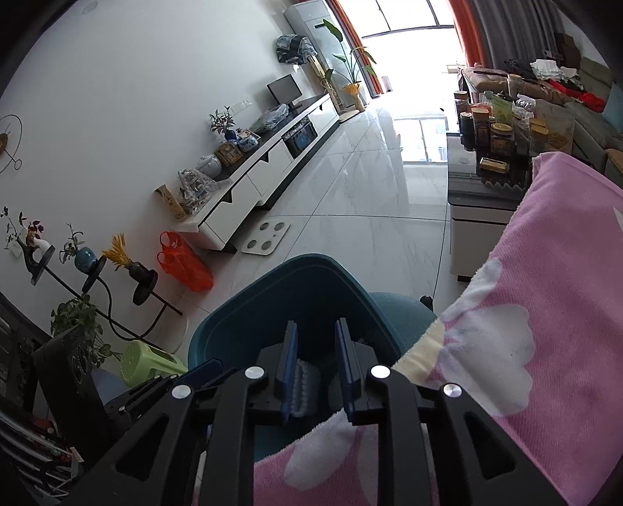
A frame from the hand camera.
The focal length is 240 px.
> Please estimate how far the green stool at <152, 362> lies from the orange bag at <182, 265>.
approximately 2.0 ft
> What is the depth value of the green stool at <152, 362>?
approximately 3.0 ft
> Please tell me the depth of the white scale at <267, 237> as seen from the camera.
approximately 4.8 ft
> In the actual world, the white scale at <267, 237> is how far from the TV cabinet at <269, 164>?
approximately 1.9 ft
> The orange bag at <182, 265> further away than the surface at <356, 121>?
nope
